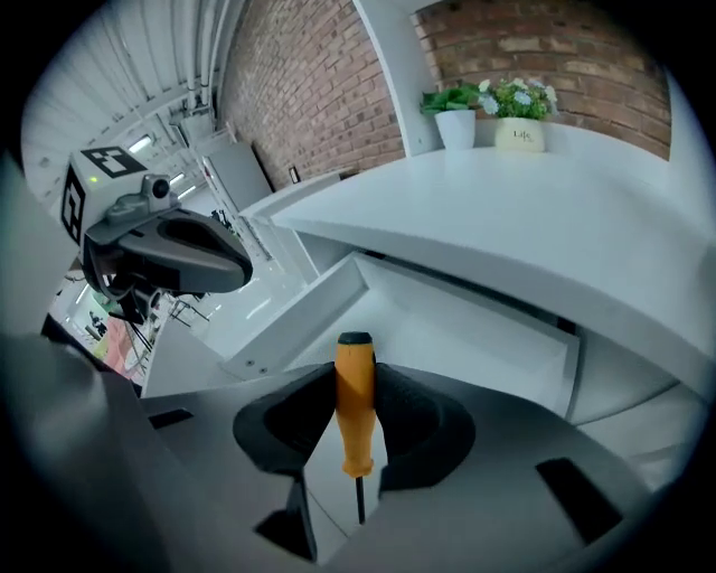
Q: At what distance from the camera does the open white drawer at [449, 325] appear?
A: 21.7 centimetres
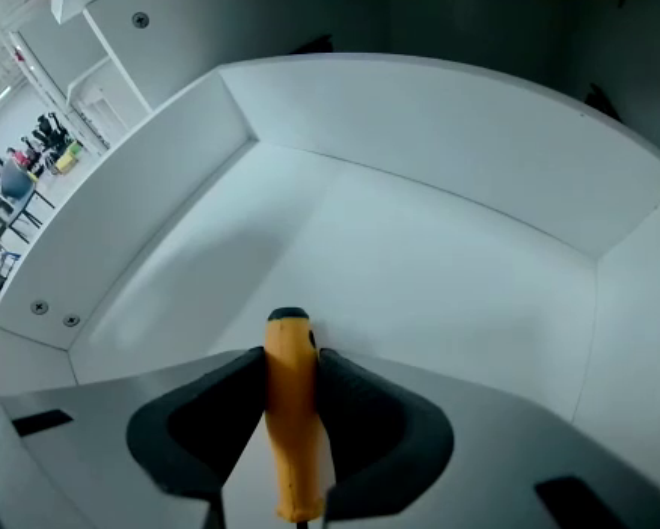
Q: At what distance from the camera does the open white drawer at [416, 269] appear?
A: 12.8 centimetres
